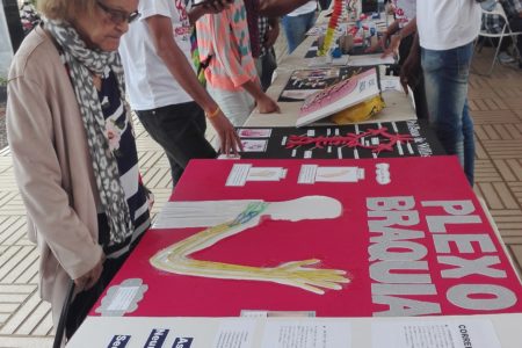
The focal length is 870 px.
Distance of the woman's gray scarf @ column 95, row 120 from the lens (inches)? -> 98.5 in
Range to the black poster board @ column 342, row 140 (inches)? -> 125.0 in
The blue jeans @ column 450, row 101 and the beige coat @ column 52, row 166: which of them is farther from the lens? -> The blue jeans
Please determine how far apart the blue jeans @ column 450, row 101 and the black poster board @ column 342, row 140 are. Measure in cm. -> 90.8 cm
